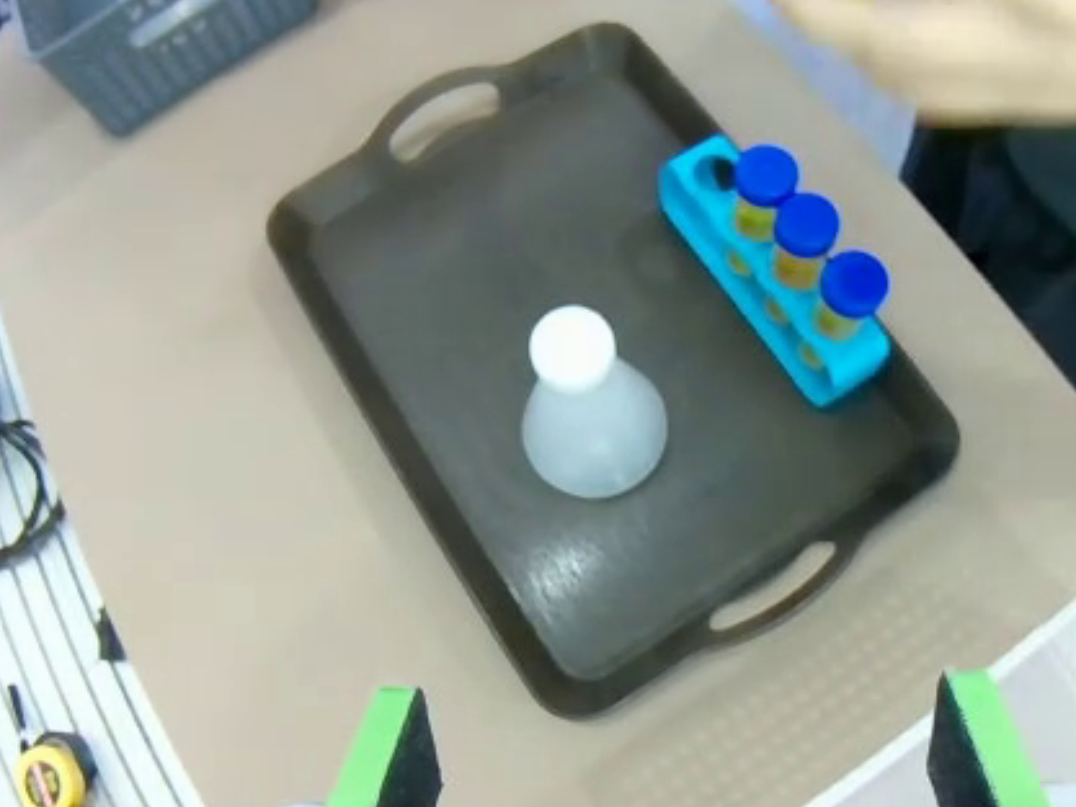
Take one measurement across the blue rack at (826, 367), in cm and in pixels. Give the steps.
Physical span ≈ 17.4 cm
Edges: (682, 154), (861, 384)
Apparent span = √((861 − 682)² + (384 − 154)²) = 291 px
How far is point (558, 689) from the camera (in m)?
0.50
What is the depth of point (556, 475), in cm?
52.3
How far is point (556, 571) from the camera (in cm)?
52.9
